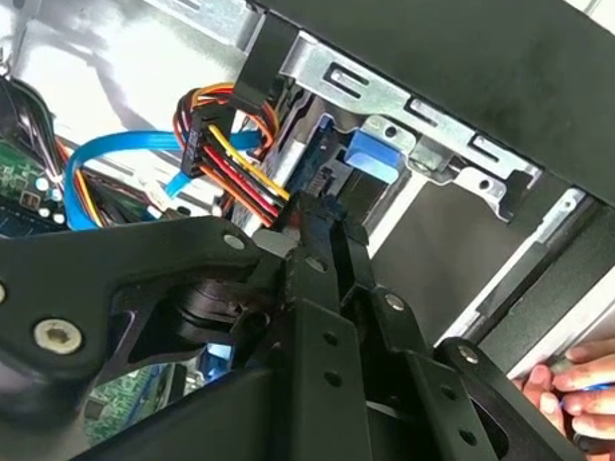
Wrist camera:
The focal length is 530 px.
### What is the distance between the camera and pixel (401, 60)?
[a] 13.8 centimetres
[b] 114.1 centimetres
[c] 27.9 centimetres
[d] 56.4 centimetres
[a] 13.8 centimetres

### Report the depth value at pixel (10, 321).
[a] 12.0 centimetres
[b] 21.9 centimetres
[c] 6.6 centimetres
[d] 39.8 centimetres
[c] 6.6 centimetres

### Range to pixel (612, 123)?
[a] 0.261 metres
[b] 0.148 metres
[b] 0.148 metres

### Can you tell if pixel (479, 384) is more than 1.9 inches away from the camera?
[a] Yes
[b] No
[a] Yes

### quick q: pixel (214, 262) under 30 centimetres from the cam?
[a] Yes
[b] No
[a] Yes

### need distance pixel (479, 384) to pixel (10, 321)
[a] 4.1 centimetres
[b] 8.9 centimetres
[b] 8.9 centimetres

